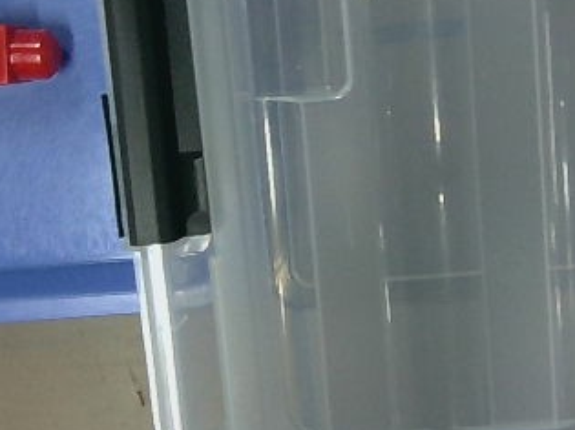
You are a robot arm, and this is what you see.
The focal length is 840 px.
**Camera-wise, the spot at pixel 183,66 or the spot at pixel 37,341, which is closer?**
The spot at pixel 183,66 is in front.

**camera to the spot at pixel 15,77 distance pls
Report lengths in centimetres.**
It's roughly 45.9 cm from the lens.

**What's the as-the-crow-flies distance from the spot at pixel 20,133 to the spot at pixel 183,66, in centimetres?**
They're about 21.8 cm apart.

**Give me the direct distance from the spot at pixel 132,128 to the spot at pixel 194,221. Report lengths in centimetres.**
~4.0 cm

